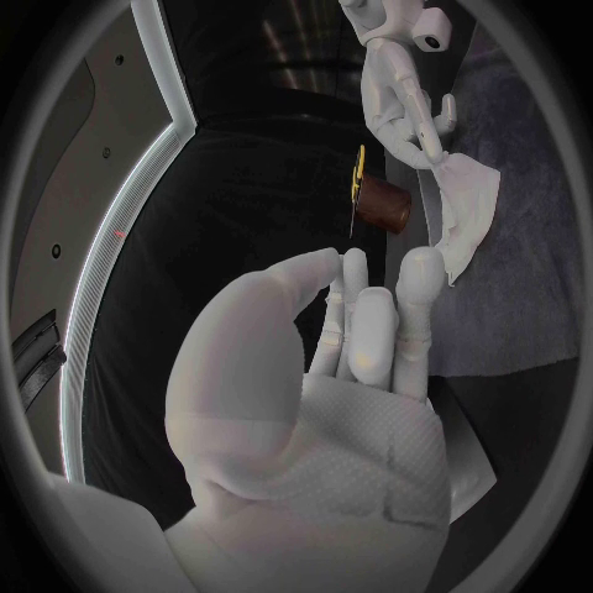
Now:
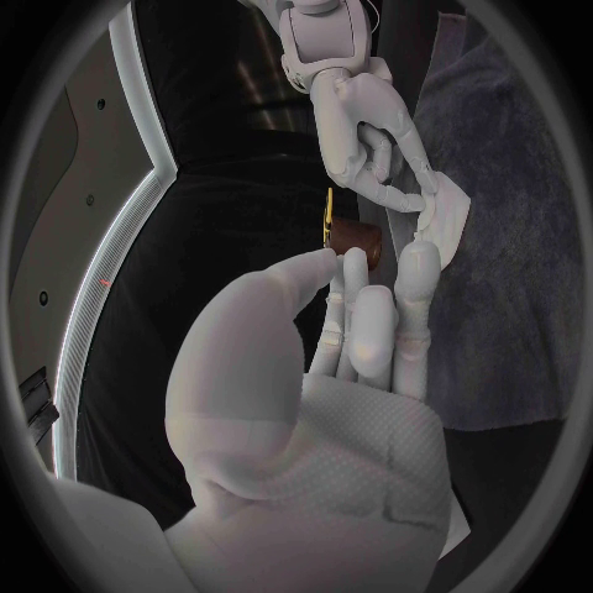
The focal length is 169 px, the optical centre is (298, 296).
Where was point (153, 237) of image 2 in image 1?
[171, 191]
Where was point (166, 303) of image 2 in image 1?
[182, 254]
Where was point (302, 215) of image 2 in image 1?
[324, 177]
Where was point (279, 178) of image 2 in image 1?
[303, 139]
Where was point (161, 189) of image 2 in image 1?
[179, 143]
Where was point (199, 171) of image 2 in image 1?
[219, 127]
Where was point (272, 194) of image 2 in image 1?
[295, 154]
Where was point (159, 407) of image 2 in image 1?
[171, 356]
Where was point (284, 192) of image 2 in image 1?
[308, 153]
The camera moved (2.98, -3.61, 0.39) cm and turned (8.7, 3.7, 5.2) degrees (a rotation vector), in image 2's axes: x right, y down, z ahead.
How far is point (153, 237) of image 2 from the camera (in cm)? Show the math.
Same point in image 1: (171, 191)
Lens distortion: too large to triangulate
Depth by eye ≈ 89.4 cm
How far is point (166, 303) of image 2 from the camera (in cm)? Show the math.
Same point in image 1: (182, 254)
Lens distortion: too large to triangulate
Depth by eye ≈ 73.0 cm
